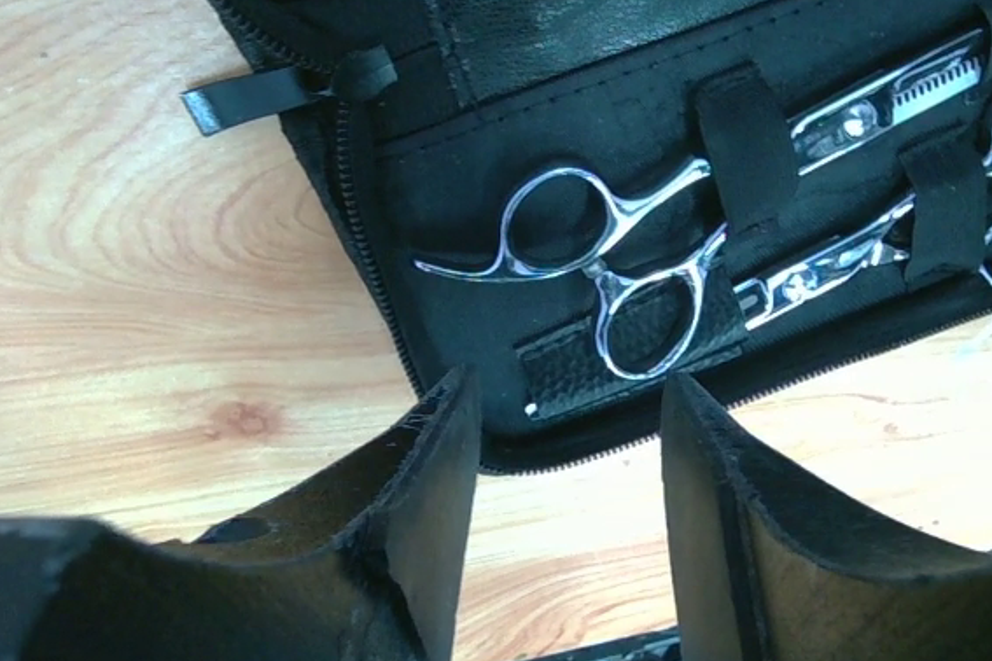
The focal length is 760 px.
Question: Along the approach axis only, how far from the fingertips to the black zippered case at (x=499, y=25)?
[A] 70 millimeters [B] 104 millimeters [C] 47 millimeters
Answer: [C] 47 millimeters

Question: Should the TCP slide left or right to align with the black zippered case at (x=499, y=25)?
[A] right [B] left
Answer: [B] left

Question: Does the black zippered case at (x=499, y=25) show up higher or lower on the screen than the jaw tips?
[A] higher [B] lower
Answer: [A] higher

